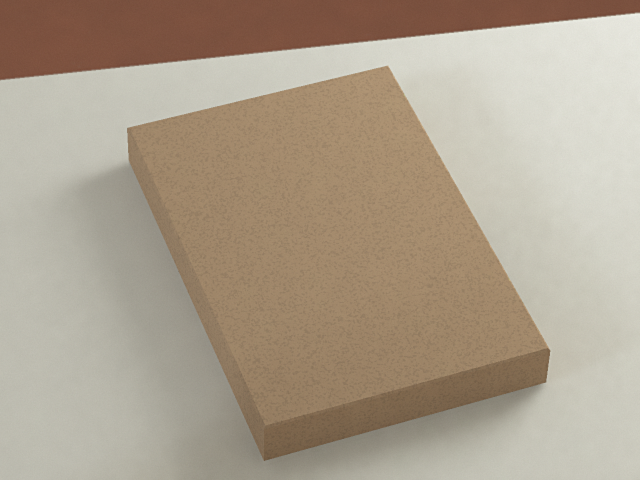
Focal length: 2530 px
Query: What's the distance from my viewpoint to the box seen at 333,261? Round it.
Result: 0.97 m
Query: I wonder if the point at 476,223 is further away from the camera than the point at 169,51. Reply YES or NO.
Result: NO
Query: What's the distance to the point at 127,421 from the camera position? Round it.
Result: 0.94 m
